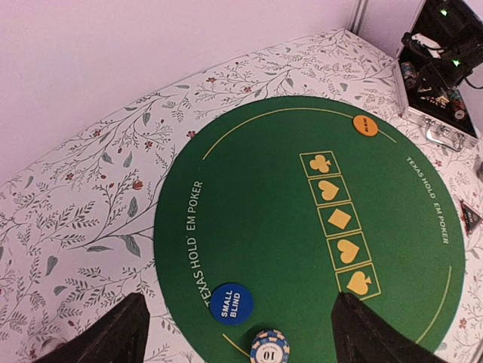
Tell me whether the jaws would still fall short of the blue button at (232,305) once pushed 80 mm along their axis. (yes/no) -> yes
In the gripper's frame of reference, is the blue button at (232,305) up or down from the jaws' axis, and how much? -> 154 mm down
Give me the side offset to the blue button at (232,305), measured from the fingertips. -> 9 mm to the left
